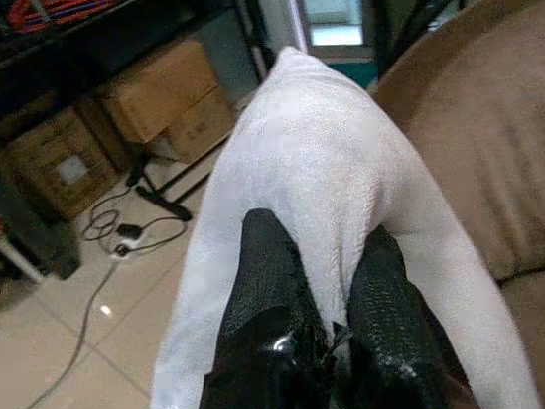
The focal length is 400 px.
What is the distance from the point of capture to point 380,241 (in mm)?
71

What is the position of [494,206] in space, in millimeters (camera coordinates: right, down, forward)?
(253, 3, 454)

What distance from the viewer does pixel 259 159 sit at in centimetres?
9.5

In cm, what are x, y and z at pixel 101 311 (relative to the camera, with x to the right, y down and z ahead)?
(-52.1, 32.6, 126.4)

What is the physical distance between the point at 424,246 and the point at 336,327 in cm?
5.5

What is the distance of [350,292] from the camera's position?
0.212ft

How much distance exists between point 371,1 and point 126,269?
3.570 ft

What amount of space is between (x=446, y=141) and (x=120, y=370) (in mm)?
1011

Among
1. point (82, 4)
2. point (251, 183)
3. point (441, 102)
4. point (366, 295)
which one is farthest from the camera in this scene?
point (82, 4)

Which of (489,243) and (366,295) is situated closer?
(366,295)

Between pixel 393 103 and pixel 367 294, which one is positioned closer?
pixel 367 294

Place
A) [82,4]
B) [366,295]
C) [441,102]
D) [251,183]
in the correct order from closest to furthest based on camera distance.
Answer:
1. [366,295]
2. [251,183]
3. [441,102]
4. [82,4]

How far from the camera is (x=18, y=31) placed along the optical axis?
1229 mm

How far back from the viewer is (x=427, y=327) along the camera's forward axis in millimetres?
60

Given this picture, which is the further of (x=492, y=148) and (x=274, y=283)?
(x=492, y=148)

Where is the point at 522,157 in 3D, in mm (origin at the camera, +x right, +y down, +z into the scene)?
(280, -53, 443)

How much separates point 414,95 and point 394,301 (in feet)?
1.376

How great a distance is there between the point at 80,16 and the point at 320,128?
1.357 metres

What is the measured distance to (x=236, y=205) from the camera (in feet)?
0.341

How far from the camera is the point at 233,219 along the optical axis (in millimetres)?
105

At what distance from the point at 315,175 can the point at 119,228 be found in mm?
1458

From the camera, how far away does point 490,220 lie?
1.502 feet

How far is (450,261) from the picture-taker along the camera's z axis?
0.360 ft
